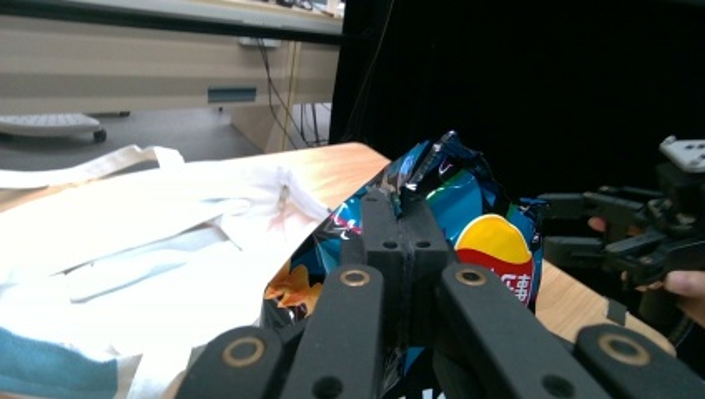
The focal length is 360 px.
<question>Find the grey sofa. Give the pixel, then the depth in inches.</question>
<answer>can't see any grey sofa</answer>
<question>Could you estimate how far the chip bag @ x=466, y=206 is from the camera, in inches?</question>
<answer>approx. 5.5 inches</answer>
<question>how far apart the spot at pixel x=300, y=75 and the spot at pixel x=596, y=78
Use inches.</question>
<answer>approx. 47.0 inches</answer>
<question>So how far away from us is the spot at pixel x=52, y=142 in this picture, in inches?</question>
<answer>approx. 63.6 inches</answer>
